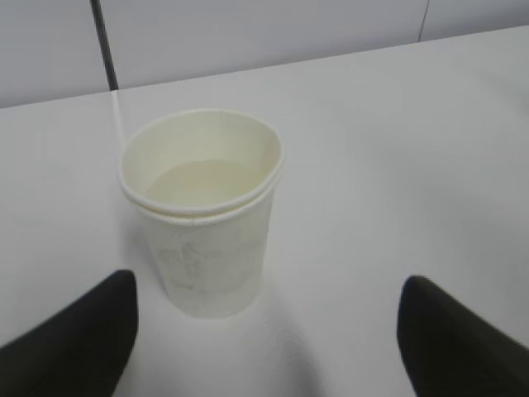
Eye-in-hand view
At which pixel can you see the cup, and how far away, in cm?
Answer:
column 203, row 212, 14cm
